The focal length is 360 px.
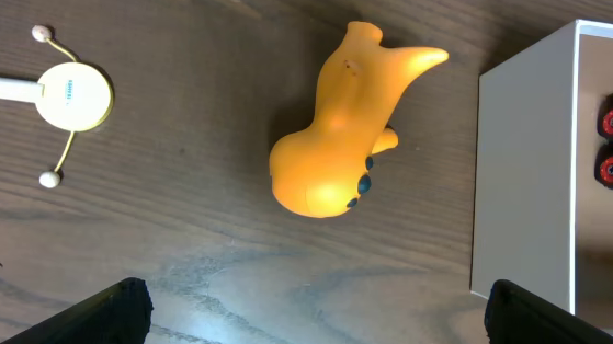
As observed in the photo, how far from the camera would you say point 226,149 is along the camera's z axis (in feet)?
0.915

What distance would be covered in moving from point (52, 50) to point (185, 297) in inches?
8.35

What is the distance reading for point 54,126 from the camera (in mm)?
266

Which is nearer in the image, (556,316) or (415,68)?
(556,316)

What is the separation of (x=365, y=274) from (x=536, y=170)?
0.470 feet

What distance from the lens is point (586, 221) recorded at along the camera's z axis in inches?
12.02

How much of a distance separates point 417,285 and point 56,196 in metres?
0.284

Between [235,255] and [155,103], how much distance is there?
5.22 inches

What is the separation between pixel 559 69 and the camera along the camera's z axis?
21.4cm

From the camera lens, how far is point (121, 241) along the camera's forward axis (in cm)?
26.5

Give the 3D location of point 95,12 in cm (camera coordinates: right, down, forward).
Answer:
(-16.3, -12.4, 27.7)

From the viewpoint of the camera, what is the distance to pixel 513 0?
1.044 ft

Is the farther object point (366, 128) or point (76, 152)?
point (76, 152)

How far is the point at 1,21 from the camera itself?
0.269 meters

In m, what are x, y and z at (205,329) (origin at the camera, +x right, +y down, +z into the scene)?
(-0.075, 0.118, 0.266)

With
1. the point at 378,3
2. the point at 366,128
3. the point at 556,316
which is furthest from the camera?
the point at 378,3

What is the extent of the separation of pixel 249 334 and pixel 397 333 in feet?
0.383

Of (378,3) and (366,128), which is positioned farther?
(378,3)

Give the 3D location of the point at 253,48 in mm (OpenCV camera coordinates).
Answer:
(-42, -100, 288)

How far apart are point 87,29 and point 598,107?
1.437 ft

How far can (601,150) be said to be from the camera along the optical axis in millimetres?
312

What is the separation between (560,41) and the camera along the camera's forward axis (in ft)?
0.707

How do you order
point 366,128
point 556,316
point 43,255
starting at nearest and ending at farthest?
point 556,316, point 366,128, point 43,255
